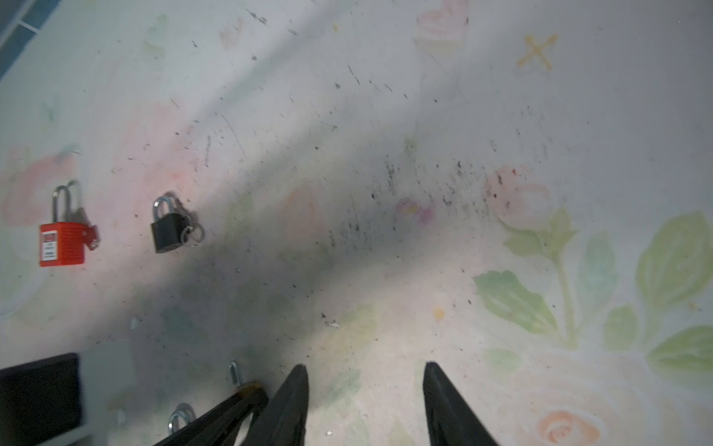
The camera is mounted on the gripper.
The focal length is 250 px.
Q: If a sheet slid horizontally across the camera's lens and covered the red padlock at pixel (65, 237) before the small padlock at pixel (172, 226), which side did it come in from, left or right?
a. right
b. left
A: b
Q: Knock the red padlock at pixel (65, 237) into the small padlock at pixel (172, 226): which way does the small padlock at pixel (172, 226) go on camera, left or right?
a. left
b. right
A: b
